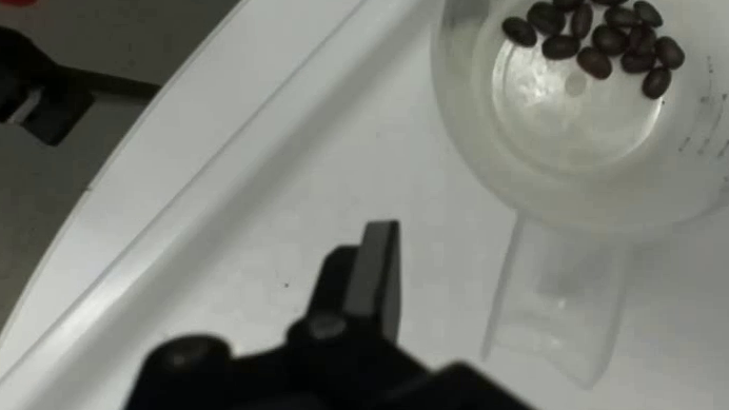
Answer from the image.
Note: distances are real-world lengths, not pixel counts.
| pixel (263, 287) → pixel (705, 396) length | 14.7 cm |
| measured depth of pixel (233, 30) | 26.8 cm |
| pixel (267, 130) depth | 24.8 cm |
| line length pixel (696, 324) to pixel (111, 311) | 18.7 cm |
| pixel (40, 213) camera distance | 115.5 cm |
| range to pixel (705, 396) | 23.9 cm |
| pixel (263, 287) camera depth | 26.3 cm |
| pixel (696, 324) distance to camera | 23.8 cm |
